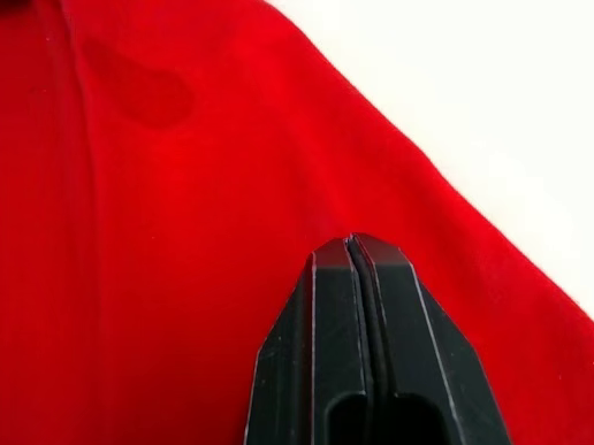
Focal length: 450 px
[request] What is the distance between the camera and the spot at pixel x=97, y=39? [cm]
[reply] Its depth is about 15.8 centimetres.
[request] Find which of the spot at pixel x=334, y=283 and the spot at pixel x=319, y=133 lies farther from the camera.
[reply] The spot at pixel x=319, y=133 is farther.
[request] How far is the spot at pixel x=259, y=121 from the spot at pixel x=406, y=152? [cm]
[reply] 4.4 centimetres or so.
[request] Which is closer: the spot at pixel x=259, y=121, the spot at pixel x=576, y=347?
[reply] The spot at pixel x=576, y=347, by the look of it.
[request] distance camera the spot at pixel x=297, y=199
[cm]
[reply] Around 11.5 centimetres.
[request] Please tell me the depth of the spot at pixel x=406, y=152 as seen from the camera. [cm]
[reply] Its depth is about 11.8 centimetres.
